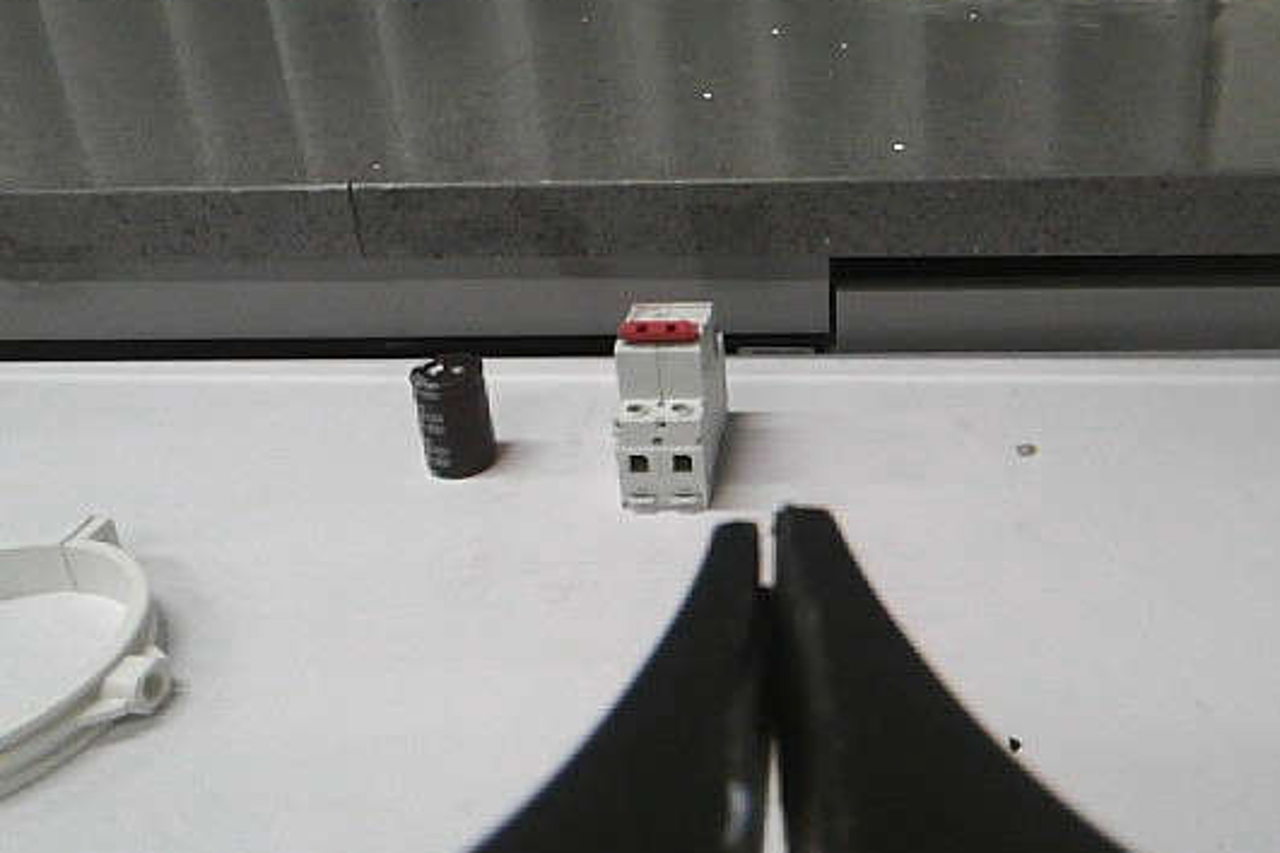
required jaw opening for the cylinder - 2.7 cm
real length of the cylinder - 5.2 cm
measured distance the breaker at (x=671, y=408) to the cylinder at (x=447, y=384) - 9.8 cm
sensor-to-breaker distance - 47.0 cm
